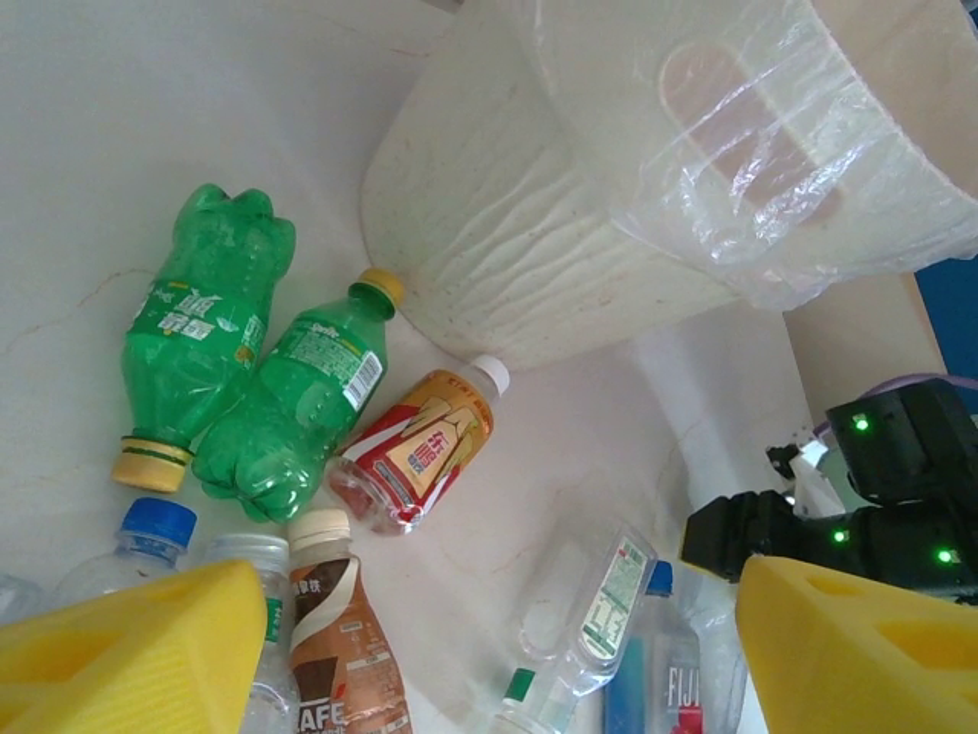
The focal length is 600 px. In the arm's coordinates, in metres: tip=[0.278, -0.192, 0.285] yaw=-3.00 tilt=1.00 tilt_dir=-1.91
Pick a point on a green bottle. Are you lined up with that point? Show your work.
Green bottle: pixel (194, 337)
Where the gripper would land if lowered vertically: (184, 609)
Error right in the image ≈ -0.025 m
Error up in the image ≈ 0.119 m
Image right, in the arm's axes = (cos(yaw), sin(yaw)) = (cos(-3.00), sin(-3.00)) = (-0.990, -0.141)
Image up, in the arm's axes = (-sin(yaw), cos(yaw)) = (0.141, -0.990)
Move = error right × image right + error up × image up = -0.025 × (-0.990, -0.141) + 0.119 × (0.141, -0.990) = (0.042, -0.114) m
New position = tip + move = (0.278, -0.192) + (0.042, -0.114) = (0.320, -0.306) m
Distance to move = √(0.042² + (-0.114)²) = 0.121 m
Lined up (within 0.02 m)? 0.121 ≥ 0.02, so no
